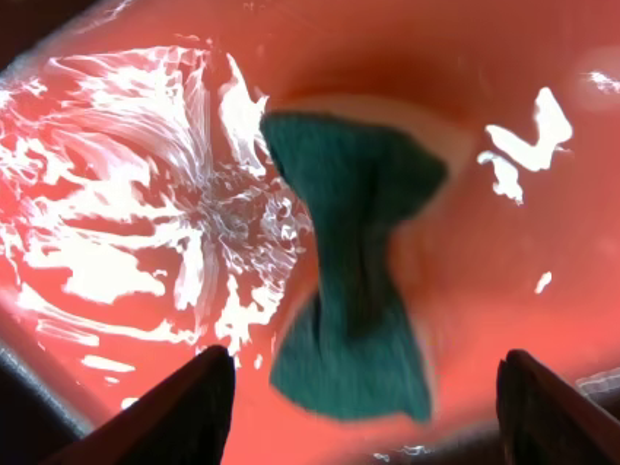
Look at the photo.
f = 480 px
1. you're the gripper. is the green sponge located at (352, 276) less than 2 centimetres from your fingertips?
no
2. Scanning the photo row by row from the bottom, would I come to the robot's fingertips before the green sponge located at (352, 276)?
yes
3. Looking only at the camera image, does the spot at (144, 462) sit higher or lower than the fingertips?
lower
